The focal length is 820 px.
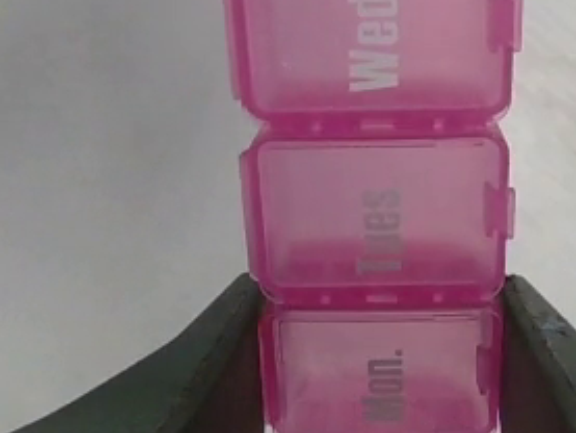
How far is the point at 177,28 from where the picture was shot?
0.830 feet

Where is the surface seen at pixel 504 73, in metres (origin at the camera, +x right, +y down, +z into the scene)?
(0.031, -0.020, 0.112)

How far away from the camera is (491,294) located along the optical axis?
127 millimetres

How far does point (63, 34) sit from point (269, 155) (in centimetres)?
15.4

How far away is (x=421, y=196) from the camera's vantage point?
12.1 centimetres

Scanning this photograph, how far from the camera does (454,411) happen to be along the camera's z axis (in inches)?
5.35

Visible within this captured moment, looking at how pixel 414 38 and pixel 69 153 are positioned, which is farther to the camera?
pixel 69 153

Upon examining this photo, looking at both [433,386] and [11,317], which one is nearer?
[433,386]

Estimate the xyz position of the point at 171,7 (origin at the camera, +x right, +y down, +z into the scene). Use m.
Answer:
(-0.035, -0.063, 0.251)

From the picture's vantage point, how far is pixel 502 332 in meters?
0.129

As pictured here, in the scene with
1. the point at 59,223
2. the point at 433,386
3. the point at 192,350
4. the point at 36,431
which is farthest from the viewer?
the point at 59,223

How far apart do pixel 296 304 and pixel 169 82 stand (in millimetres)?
144

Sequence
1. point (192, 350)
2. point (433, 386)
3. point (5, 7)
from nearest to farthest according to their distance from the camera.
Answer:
point (192, 350)
point (433, 386)
point (5, 7)

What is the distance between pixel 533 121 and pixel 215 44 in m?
0.105

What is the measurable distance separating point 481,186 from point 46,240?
0.623 feet

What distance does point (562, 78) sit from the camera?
0.841ft

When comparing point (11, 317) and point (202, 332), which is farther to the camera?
point (11, 317)

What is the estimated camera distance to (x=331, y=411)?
0.456 ft

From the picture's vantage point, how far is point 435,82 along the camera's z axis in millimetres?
114

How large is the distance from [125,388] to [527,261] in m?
0.207

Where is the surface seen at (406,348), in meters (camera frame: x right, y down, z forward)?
(0.019, 0.021, 0.132)

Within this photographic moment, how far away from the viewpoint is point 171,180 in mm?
269
